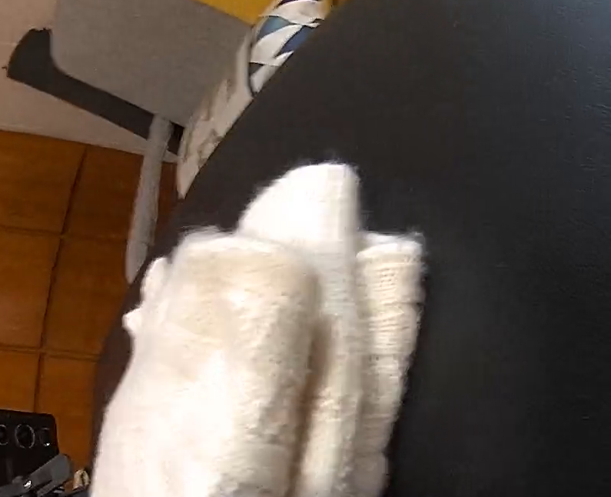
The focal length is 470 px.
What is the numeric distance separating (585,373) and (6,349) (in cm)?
143.1

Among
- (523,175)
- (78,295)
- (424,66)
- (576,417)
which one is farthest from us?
(78,295)

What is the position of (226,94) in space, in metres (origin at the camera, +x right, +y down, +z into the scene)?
(-0.134, -0.271, 0.781)

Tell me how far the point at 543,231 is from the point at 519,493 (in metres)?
0.073

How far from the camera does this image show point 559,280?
0.115m

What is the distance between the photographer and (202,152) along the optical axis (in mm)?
829

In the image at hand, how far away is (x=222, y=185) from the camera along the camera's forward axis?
0.407 m

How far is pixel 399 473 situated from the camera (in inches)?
5.70

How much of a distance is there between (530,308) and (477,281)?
0.075 feet

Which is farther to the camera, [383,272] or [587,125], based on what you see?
[383,272]

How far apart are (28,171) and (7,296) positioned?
438 millimetres

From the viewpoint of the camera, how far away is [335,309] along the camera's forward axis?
0.491 ft

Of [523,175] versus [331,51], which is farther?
[331,51]

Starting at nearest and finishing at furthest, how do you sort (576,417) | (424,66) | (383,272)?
(576,417) → (383,272) → (424,66)

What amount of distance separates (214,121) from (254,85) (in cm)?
14.3

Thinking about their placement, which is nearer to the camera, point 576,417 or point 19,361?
point 576,417

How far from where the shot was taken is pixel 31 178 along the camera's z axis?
1.388m

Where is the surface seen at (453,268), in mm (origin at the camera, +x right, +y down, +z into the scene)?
(48, 5, 152)

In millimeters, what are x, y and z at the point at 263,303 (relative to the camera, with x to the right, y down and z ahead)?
(-12, 16, 141)

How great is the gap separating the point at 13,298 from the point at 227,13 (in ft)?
3.268

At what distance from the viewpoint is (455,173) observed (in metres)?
0.162

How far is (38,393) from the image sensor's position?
115.9 cm

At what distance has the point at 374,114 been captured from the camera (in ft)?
0.719
